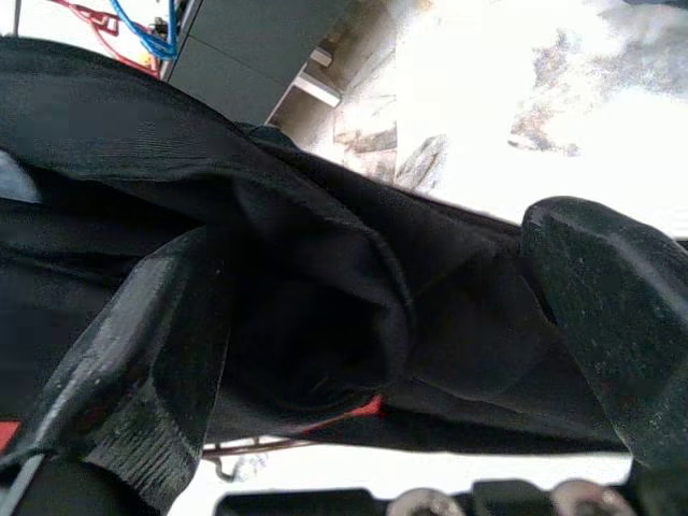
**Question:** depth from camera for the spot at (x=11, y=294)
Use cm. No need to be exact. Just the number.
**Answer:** 9

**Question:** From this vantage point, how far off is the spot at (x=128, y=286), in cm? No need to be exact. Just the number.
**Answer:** 7

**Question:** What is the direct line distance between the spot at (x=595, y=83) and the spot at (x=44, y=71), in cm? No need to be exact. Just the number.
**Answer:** 80

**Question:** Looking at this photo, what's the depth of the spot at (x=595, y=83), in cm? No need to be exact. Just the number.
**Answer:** 69

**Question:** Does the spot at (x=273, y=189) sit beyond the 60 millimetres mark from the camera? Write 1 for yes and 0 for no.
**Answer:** 1

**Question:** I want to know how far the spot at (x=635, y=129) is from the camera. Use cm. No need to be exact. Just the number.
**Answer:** 63

